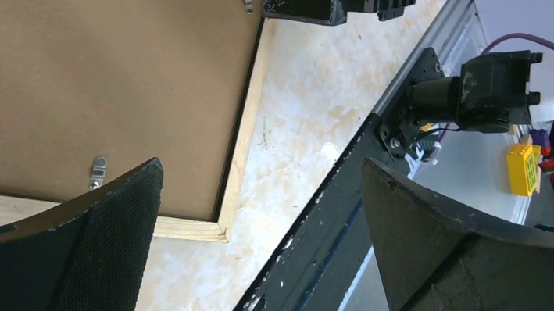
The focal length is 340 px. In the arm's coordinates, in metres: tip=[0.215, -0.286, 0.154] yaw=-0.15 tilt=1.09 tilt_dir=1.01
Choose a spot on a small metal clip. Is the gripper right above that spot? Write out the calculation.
Small metal clip: at (98, 172)
Going straight down, the gripper lands at: (152, 159)
Error right in the picture ~ -0.038 m
Error up in the picture ~ -0.009 m
Picture right, in the arm's axes = (cos(yaw), sin(yaw)) = (cos(-0.15), sin(-0.15)) = (0.989, -0.149)
Picture up, in the arm's axes = (-sin(yaw), cos(yaw)) = (0.149, 0.989)
Move = error right * picture right + error up * picture up = -0.038 * (0.989, -0.149) + (-0.009) * (0.149, 0.989) = (-0.039, -0.003) m
Target = tip + move = (0.215, -0.286) + (-0.039, -0.003) = (0.176, -0.289) m
Length of the move = sqrt((-0.039)**2 + (-0.003)**2) = 0.039 m
Lined up (within 0.02 m)? 0.039 >= 0.02, so no
